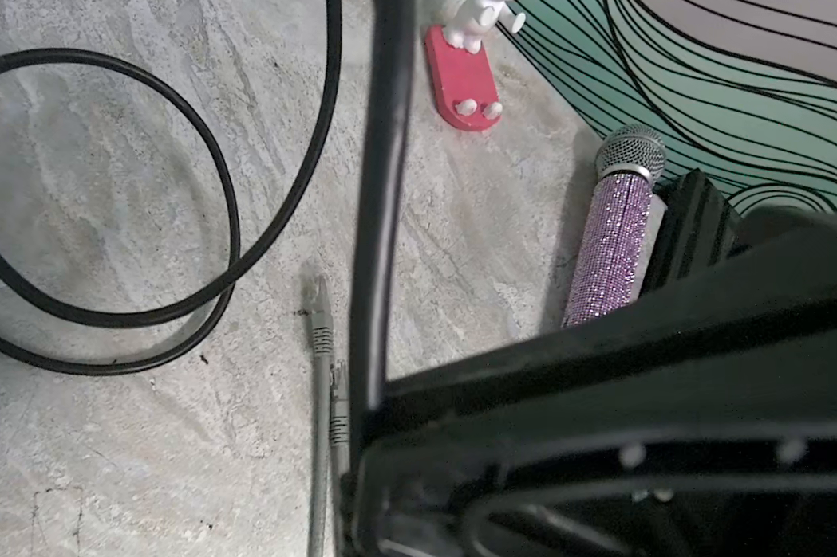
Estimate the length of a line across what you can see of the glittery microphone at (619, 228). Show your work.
Real size ≈ 4.0 cm
Endpoints: (586, 222), (644, 234)
Apparent size = sqrt((644 - 586)^2 + (234 - 222)^2) = 59 px
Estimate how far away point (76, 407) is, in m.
0.244
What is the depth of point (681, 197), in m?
0.507
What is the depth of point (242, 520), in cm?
26.3
